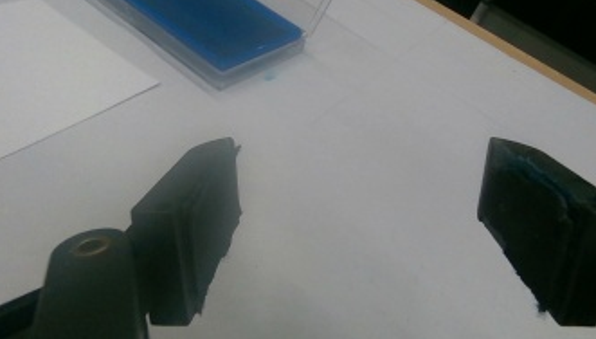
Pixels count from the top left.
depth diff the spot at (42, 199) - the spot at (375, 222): -3.6 cm
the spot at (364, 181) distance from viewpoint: 22.3 cm
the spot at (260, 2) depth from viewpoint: 29.6 cm
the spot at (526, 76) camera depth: 38.0 cm
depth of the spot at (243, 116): 23.2 cm
